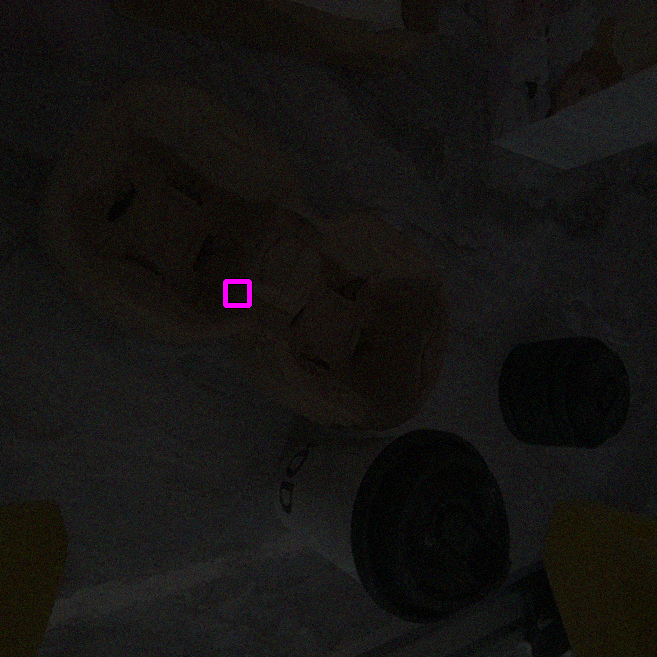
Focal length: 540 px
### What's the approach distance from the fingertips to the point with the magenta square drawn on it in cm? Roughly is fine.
17

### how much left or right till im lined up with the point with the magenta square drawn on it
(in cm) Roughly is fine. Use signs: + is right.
-3

